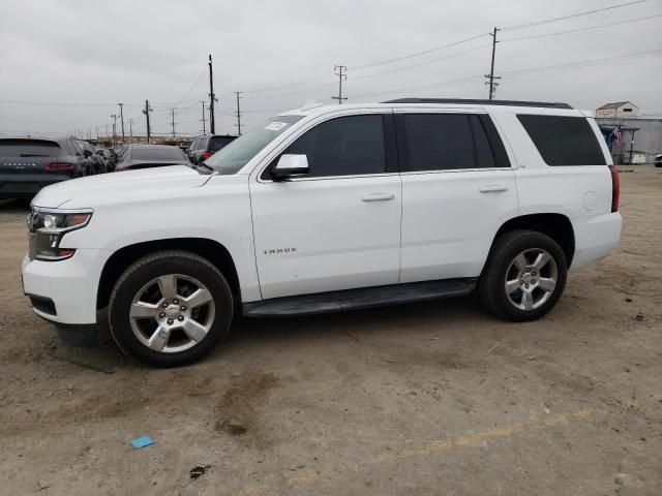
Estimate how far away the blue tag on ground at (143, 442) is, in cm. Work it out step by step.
Opposite edges: (131, 445), (153, 439)
Physical size: about 12.5 cm
Apparent size = sqrt((153 - 131)^2 + (445 - 439)^2) = 23 px
Focal length: about 530 px
Distance from the camera = focal length * physical size / apparent size = 530 * 12.5 / 23 = 288.0 cm
